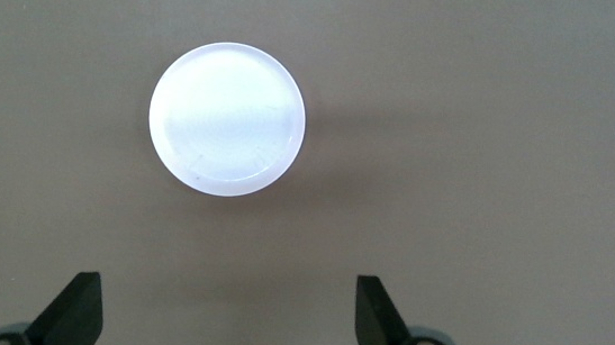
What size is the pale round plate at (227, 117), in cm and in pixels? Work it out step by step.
Real size: about 18.6 cm
Edge pixels: (150, 119), (305, 119)
Size in pixels = 305 - 150 = 155 px
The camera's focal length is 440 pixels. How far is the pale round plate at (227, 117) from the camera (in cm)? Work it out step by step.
Depth = focal length * real size / size in pixels = 440 * 18.6 / 155 = 52.8 cm
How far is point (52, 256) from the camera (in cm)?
55.8
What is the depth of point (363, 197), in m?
0.553
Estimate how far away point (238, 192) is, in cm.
53.6
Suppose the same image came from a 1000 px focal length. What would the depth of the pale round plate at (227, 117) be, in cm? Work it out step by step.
Depth = focal length * real size / size in pixels = 1000 * 18.6 / 155 = 120.0 cm
